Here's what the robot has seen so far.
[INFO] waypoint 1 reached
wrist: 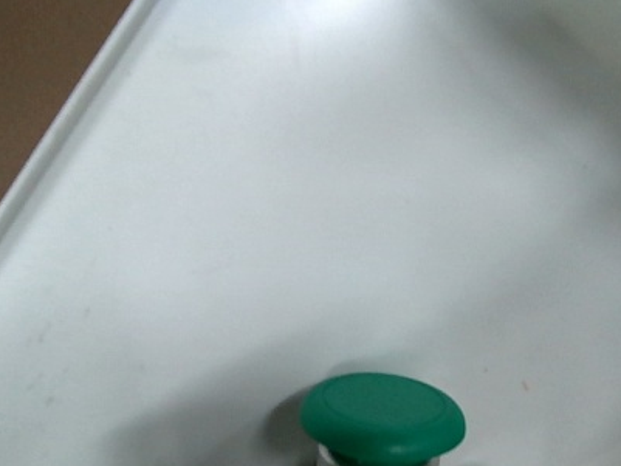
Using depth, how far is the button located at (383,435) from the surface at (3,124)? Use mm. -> 171 millimetres
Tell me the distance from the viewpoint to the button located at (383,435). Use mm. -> 135 millimetres
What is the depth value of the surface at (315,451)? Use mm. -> 187 millimetres
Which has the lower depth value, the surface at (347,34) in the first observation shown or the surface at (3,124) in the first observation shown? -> the surface at (347,34) in the first observation shown
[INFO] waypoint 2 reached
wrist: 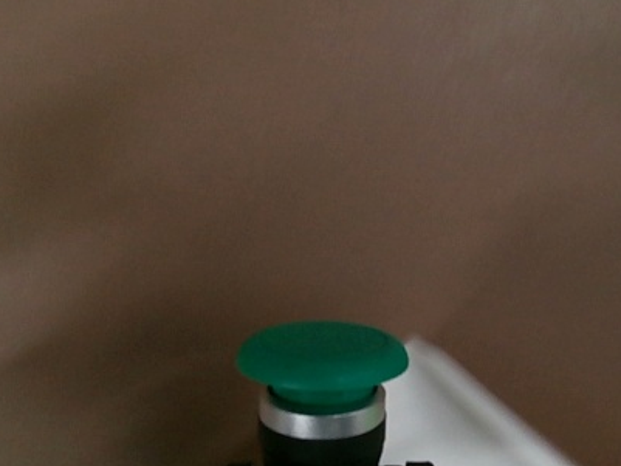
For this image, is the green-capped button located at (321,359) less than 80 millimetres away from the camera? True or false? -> false
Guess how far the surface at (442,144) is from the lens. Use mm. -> 289 millimetres
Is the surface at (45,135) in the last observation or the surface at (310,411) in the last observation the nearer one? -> the surface at (310,411) in the last observation
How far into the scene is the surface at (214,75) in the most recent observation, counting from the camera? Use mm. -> 294 millimetres
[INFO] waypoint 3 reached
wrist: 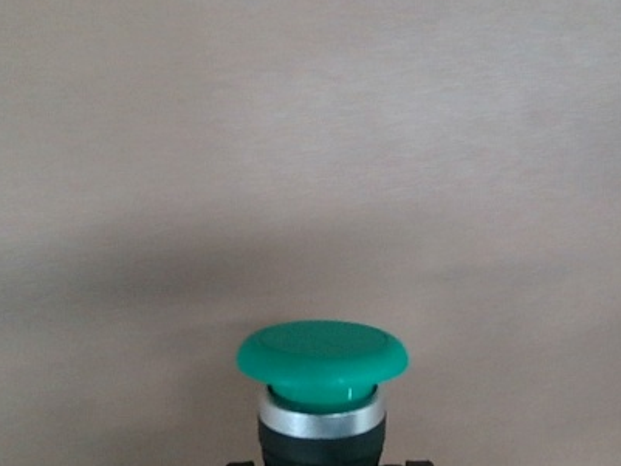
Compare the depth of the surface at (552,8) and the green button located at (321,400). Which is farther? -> the surface at (552,8)
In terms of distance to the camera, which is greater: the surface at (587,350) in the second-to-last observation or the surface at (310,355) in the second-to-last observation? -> the surface at (587,350) in the second-to-last observation
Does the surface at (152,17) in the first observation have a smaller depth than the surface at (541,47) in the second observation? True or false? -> true
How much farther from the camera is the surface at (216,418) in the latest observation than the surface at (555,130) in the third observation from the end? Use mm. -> 33 millimetres
